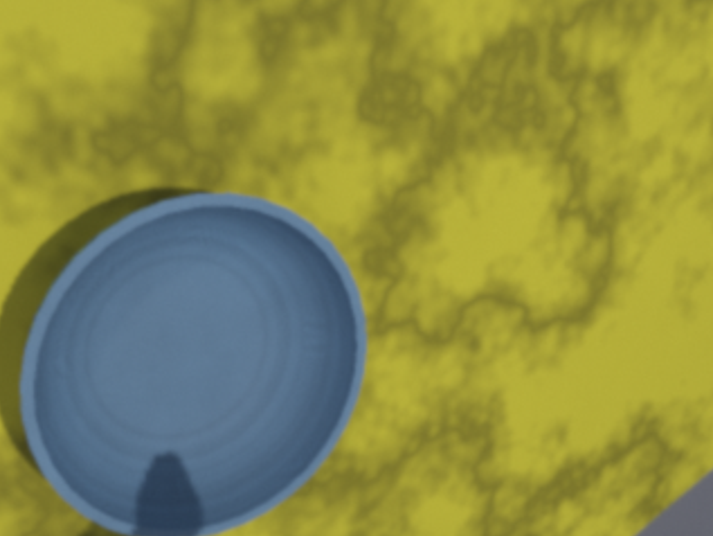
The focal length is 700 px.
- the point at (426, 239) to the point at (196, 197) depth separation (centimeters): 7
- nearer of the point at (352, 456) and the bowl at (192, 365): bowl at (192, 365)
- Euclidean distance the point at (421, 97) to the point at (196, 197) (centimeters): 9
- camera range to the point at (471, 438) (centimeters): 27
